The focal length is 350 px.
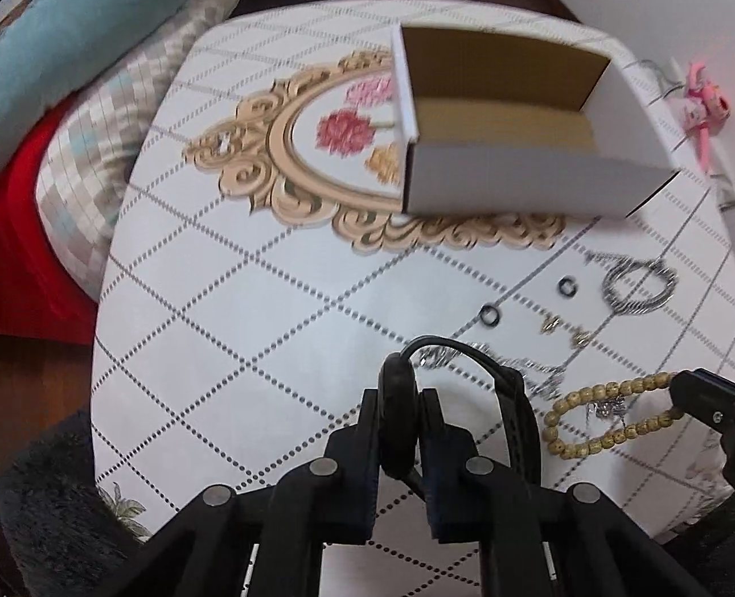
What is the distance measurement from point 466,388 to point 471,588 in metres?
0.131

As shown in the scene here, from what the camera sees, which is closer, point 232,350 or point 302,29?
point 232,350

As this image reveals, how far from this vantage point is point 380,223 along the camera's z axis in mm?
216

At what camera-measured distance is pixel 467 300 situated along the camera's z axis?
200 millimetres

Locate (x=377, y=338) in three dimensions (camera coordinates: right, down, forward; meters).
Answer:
(0.005, 0.023, 0.197)

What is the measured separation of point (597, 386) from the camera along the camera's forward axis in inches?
6.92

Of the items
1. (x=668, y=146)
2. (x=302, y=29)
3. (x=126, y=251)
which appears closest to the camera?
(x=668, y=146)

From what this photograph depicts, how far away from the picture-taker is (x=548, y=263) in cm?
20.4

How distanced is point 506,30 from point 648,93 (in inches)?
7.25

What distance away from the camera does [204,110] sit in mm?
257

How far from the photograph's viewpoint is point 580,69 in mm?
196

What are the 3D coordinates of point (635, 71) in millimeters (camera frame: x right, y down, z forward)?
(321, -288, 265)

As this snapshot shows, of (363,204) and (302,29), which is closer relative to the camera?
(363,204)

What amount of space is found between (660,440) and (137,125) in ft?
1.821

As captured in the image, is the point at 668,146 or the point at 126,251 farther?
the point at 126,251

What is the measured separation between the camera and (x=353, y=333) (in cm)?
19.9

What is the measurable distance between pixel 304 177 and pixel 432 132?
98mm

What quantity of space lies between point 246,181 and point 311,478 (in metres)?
0.217

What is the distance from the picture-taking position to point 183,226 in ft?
0.736

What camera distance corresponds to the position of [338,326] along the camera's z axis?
200 mm

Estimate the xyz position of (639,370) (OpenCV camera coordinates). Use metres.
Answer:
(0.183, 0.048, 0.181)

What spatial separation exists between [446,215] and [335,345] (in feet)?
0.352

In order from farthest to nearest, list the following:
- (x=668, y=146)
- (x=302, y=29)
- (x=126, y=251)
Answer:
(x=302, y=29)
(x=126, y=251)
(x=668, y=146)
